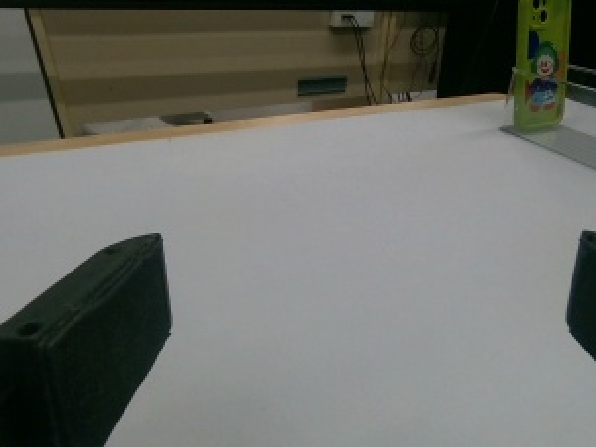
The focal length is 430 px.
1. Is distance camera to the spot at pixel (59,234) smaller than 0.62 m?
Yes.
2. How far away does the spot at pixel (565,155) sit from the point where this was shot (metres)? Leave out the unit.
0.436
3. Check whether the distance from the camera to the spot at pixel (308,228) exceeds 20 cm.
Yes.
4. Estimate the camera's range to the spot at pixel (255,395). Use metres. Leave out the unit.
0.181
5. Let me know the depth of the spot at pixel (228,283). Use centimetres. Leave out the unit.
24.5
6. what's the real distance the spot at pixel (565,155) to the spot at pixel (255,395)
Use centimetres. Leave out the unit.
42.3
